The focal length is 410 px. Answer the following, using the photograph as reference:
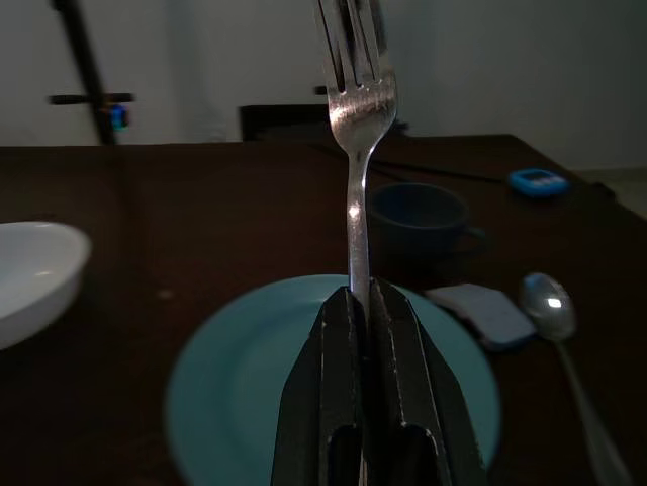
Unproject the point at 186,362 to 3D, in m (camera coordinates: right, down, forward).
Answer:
(-0.092, 0.079, 0.277)

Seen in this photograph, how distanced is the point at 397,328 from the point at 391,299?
0.033 feet

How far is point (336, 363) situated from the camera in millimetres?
75

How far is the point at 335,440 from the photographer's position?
2.48 inches

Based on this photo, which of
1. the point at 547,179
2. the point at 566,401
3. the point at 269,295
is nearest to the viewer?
the point at 566,401

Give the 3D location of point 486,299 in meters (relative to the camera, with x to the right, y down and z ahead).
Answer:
(0.134, 0.045, 0.336)

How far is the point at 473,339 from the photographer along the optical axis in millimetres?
320

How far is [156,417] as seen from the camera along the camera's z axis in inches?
10.21

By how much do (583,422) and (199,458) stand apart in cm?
23.5

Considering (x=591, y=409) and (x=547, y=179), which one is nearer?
(x=591, y=409)

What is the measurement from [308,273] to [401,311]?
307 millimetres

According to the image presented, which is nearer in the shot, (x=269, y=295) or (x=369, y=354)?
(x=369, y=354)

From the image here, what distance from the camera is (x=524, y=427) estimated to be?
258 millimetres

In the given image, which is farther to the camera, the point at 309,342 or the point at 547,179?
the point at 547,179

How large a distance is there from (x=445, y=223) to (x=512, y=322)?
0.388 feet

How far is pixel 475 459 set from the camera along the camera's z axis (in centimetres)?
6.2

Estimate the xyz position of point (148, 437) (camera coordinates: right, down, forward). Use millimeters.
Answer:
(-106, 116, 248)

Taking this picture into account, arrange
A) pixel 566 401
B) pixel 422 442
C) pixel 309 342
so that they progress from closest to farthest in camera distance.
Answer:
1. pixel 422 442
2. pixel 309 342
3. pixel 566 401

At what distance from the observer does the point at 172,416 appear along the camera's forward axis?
242 mm

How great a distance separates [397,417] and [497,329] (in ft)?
0.911

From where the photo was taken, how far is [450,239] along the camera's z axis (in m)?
0.362

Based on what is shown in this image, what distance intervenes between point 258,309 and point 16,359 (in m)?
0.176

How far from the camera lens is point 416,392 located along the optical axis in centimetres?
6.8
